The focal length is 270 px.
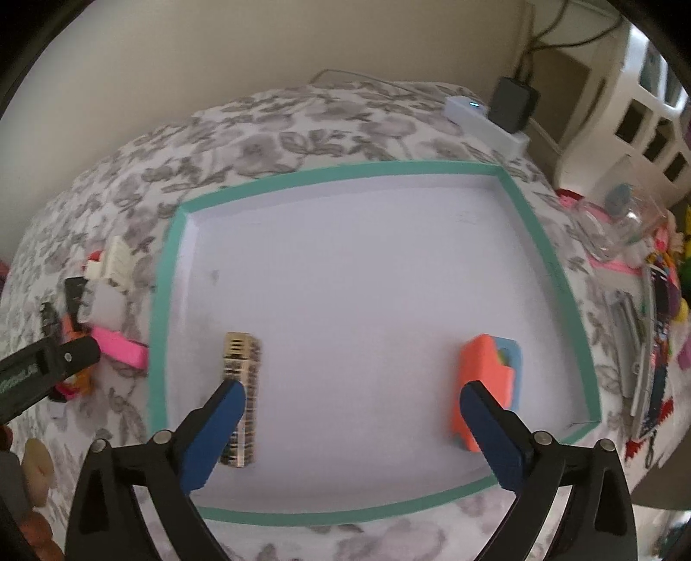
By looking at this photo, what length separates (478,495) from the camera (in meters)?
0.124

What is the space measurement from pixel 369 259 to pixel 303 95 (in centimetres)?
31.7

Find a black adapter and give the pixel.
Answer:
(514, 108)

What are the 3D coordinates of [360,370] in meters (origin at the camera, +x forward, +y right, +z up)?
(0.158, 0.006, -0.040)

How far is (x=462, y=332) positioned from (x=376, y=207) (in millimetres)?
119

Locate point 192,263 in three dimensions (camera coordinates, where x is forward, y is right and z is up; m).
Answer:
(0.193, -0.132, 0.034)

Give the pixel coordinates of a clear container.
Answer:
[622, 220]

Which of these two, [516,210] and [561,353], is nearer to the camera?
[561,353]

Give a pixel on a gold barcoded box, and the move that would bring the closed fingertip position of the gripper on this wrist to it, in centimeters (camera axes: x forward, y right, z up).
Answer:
(240, 360), offset (1.2, -6.4, 0.4)

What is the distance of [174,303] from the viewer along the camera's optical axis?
0.170 m

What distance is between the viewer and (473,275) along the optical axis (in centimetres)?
18.1

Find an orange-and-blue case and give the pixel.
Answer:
[488, 380]

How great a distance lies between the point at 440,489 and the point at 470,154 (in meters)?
0.315

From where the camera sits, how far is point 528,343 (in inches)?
6.30

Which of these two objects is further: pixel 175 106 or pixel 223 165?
pixel 175 106

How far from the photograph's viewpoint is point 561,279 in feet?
0.504

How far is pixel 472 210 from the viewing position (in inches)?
8.09

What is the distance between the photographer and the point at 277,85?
34.0 centimetres

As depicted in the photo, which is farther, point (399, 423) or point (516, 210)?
point (516, 210)

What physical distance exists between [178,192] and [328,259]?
0.191 m

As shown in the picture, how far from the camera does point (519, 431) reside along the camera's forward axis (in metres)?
0.065
